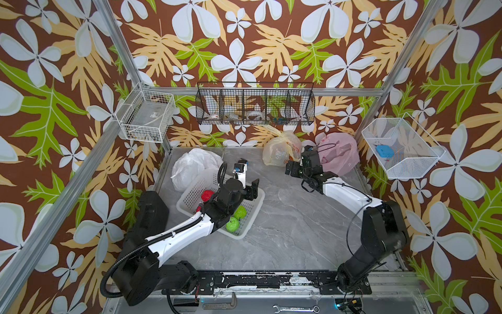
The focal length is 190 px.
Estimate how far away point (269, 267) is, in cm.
79.9
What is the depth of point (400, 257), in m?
0.868
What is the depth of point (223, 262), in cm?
81.1
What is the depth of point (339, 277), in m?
0.677
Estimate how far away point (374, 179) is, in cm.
104.1
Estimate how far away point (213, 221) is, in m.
0.563
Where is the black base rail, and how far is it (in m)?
(321, 282), 0.752 m
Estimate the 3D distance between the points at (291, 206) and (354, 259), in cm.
39.5
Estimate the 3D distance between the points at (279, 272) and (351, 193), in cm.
45.7
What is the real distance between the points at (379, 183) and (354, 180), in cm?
12.0
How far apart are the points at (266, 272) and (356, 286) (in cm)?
33.3
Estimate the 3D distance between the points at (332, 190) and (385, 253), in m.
0.211
